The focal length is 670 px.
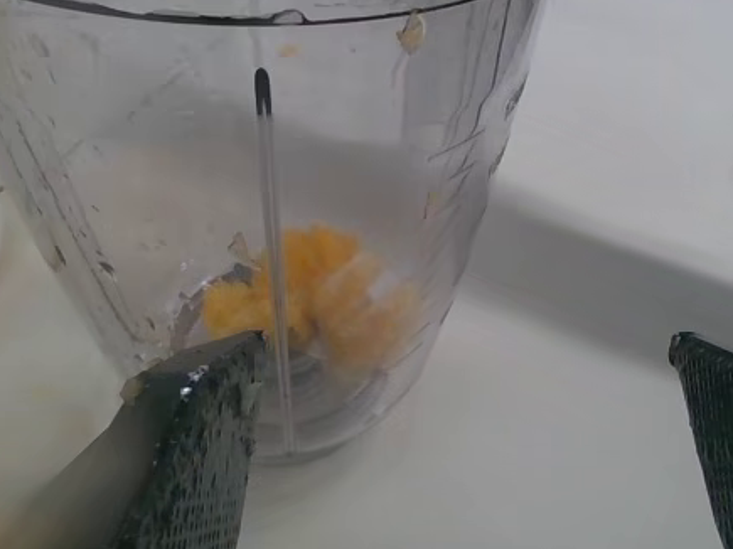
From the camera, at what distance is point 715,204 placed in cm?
34.7

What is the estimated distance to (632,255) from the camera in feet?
1.02

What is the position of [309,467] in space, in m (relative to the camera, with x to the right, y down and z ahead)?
(-0.019, 0.063, 0.219)

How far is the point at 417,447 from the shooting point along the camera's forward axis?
0.23 m

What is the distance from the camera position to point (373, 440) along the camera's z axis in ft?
0.75

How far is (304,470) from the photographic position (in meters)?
0.22

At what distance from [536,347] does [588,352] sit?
2.2cm

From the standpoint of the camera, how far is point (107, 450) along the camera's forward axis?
6.7 cm

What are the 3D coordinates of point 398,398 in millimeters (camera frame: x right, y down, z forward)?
(11, 44, 239)

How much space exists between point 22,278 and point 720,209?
1.102 feet

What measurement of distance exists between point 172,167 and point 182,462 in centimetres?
6.4

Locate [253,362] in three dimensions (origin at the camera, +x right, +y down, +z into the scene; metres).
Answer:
(-0.016, 0.013, 0.098)

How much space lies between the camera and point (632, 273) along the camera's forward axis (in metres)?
0.30

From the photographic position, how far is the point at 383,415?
23.5cm

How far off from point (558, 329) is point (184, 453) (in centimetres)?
22.5

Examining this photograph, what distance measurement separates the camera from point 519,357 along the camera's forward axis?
0.26 metres

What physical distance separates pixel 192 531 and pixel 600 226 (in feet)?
0.95
